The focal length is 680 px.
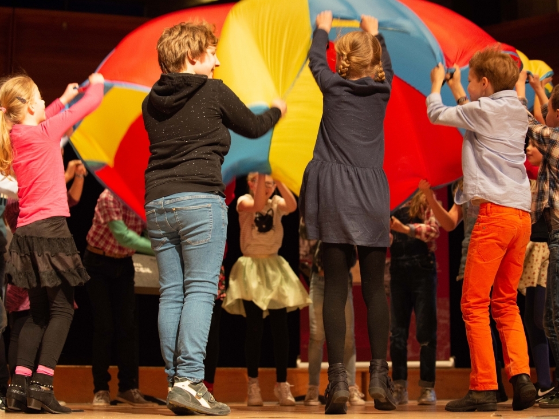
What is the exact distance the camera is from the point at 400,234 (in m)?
4.03

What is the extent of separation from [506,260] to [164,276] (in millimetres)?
1288

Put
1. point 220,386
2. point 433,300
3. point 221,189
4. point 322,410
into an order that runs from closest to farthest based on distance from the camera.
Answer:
point 221,189 < point 322,410 < point 433,300 < point 220,386

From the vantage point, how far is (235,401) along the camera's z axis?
4.78m

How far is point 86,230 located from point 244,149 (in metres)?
2.22

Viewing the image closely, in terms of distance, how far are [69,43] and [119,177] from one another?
6.91 feet

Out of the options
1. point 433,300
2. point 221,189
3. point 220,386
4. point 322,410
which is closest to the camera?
point 221,189

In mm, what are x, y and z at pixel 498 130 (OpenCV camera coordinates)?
(827, -300, 2593)

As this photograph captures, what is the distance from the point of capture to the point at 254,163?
318cm

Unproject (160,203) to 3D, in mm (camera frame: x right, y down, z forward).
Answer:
(-414, -21, 2372)

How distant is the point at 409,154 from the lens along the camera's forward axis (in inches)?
131

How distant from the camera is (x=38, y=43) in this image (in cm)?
488

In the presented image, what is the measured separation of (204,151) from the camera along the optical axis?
239 centimetres

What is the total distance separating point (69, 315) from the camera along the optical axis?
2669 mm

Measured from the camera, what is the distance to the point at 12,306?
3498 mm

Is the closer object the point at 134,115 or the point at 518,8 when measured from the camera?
the point at 134,115

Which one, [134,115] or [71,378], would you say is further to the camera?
[71,378]

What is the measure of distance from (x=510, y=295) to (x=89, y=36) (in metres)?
3.64

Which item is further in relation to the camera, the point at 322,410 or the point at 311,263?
the point at 311,263

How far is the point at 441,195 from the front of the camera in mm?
5330

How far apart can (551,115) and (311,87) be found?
1.10 meters

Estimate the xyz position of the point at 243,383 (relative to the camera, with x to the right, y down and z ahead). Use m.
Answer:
(-0.25, 1.23, 4.86)

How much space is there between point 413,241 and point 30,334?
2.20 meters
